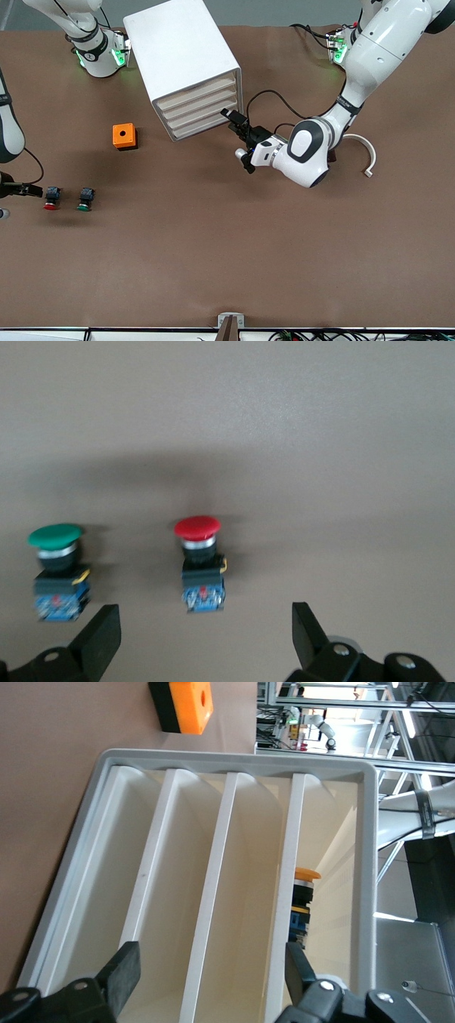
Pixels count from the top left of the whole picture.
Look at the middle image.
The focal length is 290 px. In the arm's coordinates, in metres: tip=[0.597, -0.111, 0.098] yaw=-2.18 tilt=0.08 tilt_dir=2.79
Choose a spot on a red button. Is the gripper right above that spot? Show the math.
Red button: at (199, 573)
Spot straight below the gripper: (209, 554)
Offset right in the picture ~ -0.009 m
Offset up in the picture ~ -0.016 m
Picture right, in the arm's axes = (cos(yaw), sin(yaw)) = (cos(-2.18), sin(-2.18)) = (-0.572, -0.820)
Picture up, in the arm's axes = (-sin(yaw), cos(yaw)) = (0.820, -0.572)
Move = offset right * picture right + offset up * picture up = -0.009 * (-0.572, -0.820) + (-0.016) * (0.820, -0.572) = (-0.008, 0.017) m
Target = tip + move = (0.597, -0.111) + (-0.008, 0.017) = (0.589, -0.094) m
Length of the move = sqrt((-0.008)**2 + 0.017**2) = 0.019 m
Lined up (within 0.02 m)? 0.019 < 0.02, so yes
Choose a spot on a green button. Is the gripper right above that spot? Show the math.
Green button: at (57, 573)
Spot straight below the gripper: (209, 554)
Offset right in the picture ~ -0.131 m
Offset up in the picture ~ -0.016 m
Picture right, in the arm's axes = (cos(yaw), sin(yaw)) = (cos(-2.18), sin(-2.18)) = (-0.572, -0.820)
Picture up, in the arm's axes = (-sin(yaw), cos(yaw)) = (0.820, -0.572)
Move = offset right * picture right + offset up * picture up = -0.131 * (-0.572, -0.820) + (-0.016) * (0.820, -0.572) = (0.062, 0.117) m
Target = tip + move = (0.597, -0.111) + (0.062, 0.117) = (0.659, 0.006) m
Length of the move = sqrt(0.062**2 + 0.117**2) = 0.132 m
Lined up (within 0.02 m)? 0.132 >= 0.02, so no
